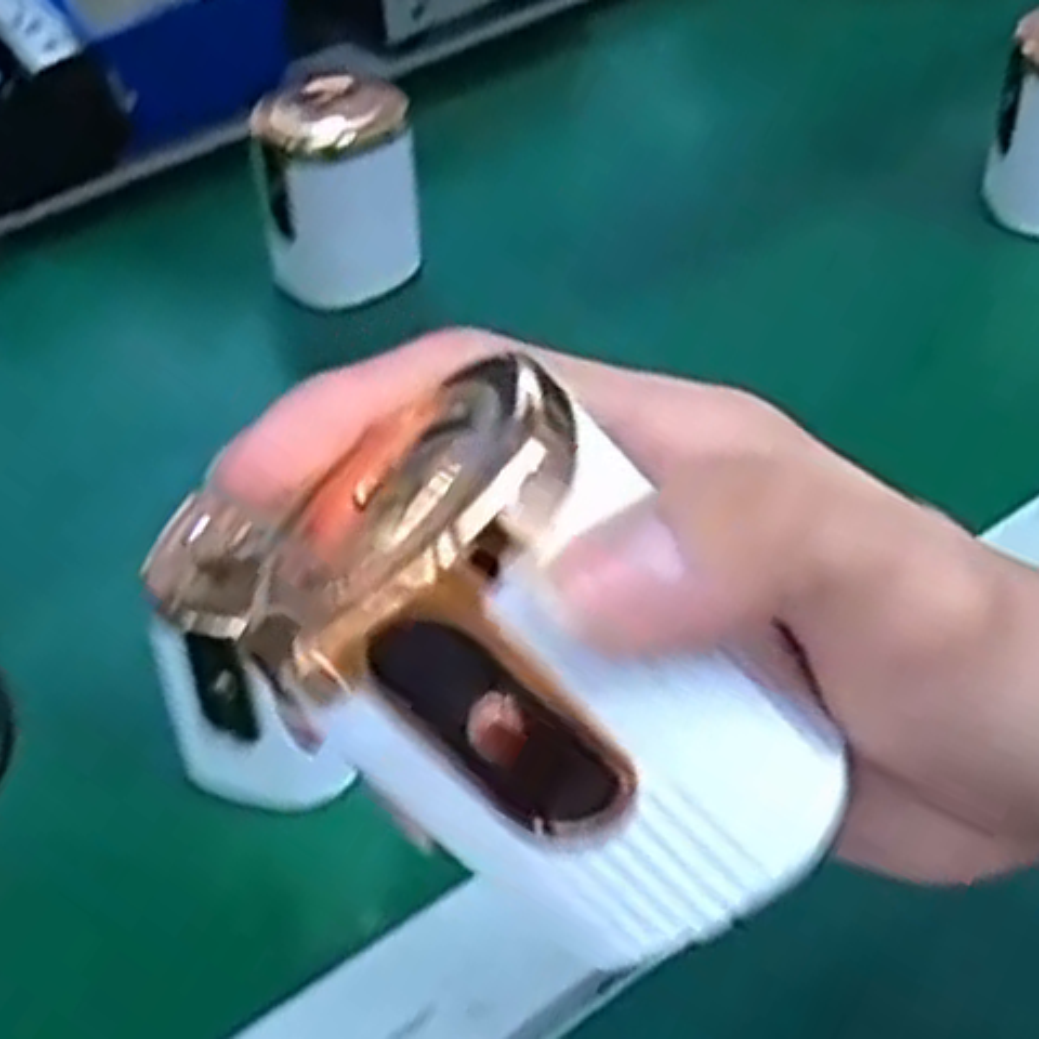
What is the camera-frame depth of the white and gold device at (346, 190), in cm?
59.8
